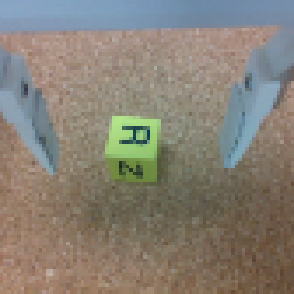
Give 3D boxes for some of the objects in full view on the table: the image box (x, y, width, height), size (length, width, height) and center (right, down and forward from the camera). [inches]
yellow letter cube: [105, 116, 56, 66]; [1.5, 1.4, 1.4]; [-0.3, 0.1, 10.4] in

